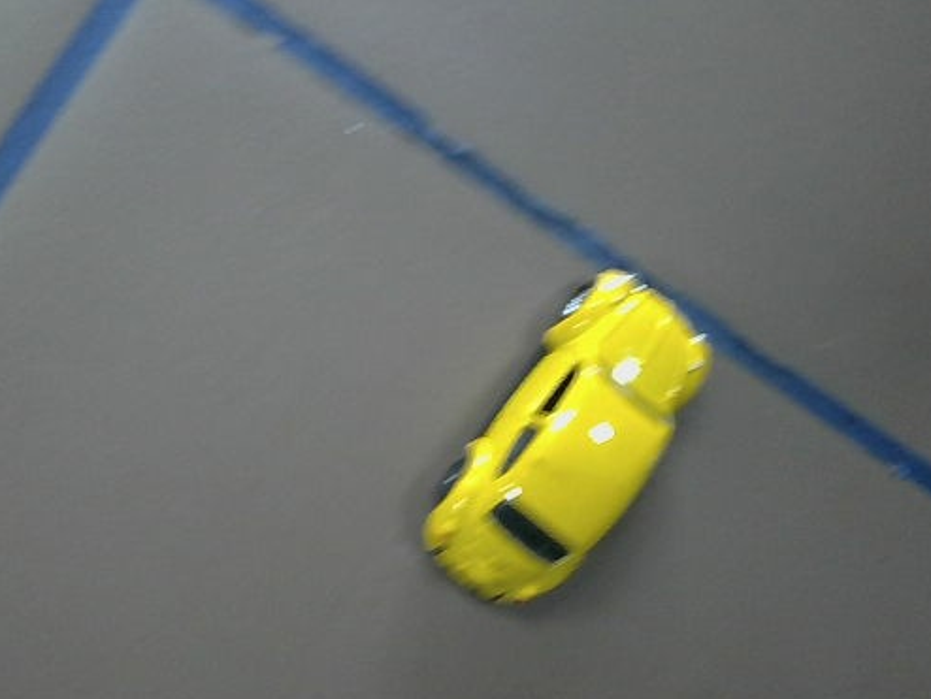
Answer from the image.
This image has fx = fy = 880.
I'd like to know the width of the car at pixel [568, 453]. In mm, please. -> ~47mm.
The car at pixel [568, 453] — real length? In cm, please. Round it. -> ~11cm.
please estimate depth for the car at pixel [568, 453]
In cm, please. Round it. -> ~25cm.
